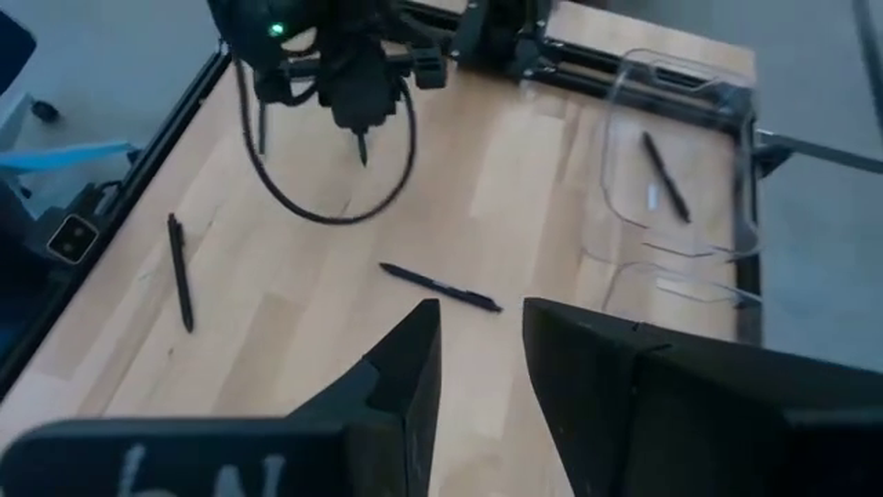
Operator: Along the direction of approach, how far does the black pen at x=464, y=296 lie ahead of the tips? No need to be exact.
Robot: 356 millimeters.
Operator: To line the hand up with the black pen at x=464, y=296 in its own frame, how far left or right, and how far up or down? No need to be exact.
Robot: Right 16 millimeters, down 174 millimeters.
